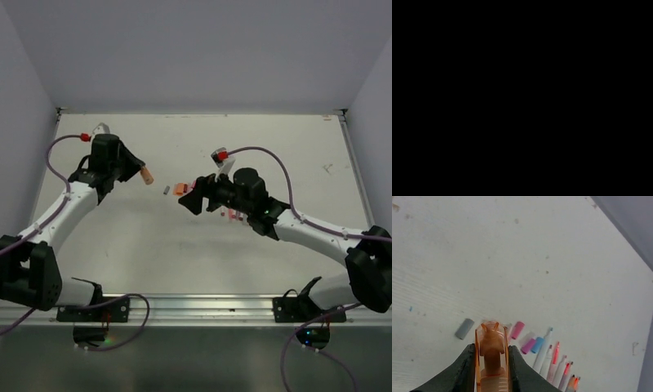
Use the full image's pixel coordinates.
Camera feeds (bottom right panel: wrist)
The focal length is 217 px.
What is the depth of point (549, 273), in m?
0.41
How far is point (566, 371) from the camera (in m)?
0.45
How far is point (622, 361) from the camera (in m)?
0.62
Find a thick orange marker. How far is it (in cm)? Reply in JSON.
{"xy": [491, 385], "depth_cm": 14.9}
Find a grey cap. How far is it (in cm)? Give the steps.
Position in the image: (464, 329)
Edge pixels: (458, 337), (470, 319)
Apparent size = √((470 − 458)² + (337 − 319)²) = 22 px
True size ≈ 3.1 cm
Depth = focal length × true size ÷ apparent size = 217 × 3.1 ÷ 22 = 30.6 cm
